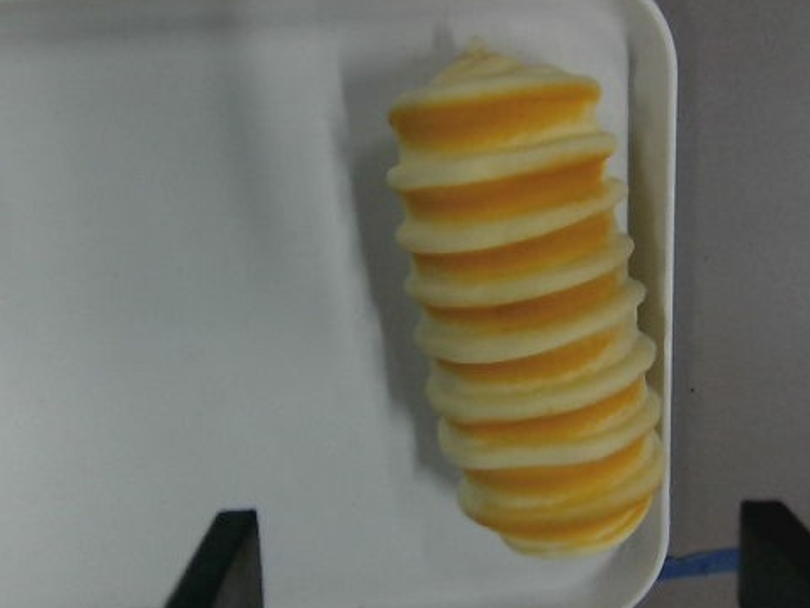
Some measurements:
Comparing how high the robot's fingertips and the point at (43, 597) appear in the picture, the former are higher.
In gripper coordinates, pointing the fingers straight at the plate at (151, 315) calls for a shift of 10.0 cm to the left and 2.5 cm up.
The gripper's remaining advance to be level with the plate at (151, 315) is 8.7 cm.
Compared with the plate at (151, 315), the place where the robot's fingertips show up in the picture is lower.
